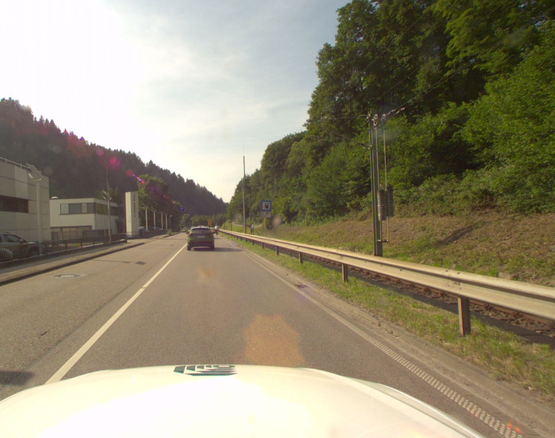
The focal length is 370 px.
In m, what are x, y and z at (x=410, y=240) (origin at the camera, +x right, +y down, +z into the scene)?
(7.24, 1.27, 23.66)

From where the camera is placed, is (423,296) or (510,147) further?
(510,147)

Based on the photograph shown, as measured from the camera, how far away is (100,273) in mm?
11608

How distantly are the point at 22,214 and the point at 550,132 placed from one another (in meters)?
34.4

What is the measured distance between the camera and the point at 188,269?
12.9 m

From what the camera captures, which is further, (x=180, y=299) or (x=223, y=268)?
(x=223, y=268)

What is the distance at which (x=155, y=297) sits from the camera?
7.59 m

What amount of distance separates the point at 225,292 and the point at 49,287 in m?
4.65

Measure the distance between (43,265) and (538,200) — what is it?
20501mm

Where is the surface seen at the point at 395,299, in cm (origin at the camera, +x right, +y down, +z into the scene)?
(199, 143, 730)

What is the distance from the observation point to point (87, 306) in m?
6.49

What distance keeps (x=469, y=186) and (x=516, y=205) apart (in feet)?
14.7

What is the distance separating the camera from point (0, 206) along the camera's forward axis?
2556cm

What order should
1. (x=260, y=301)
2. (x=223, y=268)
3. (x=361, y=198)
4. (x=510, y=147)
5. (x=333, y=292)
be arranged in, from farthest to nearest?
1. (x=361, y=198)
2. (x=510, y=147)
3. (x=223, y=268)
4. (x=333, y=292)
5. (x=260, y=301)

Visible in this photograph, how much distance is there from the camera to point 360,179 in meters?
37.7

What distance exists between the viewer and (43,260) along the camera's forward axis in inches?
595

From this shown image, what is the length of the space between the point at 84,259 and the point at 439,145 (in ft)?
83.1

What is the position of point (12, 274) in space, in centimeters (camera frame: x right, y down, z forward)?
(-818, 172, 1012)

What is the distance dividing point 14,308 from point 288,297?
5.43 metres

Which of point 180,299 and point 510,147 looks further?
point 510,147

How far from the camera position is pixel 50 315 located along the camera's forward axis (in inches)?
228

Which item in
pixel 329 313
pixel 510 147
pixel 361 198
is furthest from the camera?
pixel 361 198

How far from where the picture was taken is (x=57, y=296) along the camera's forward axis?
7395mm
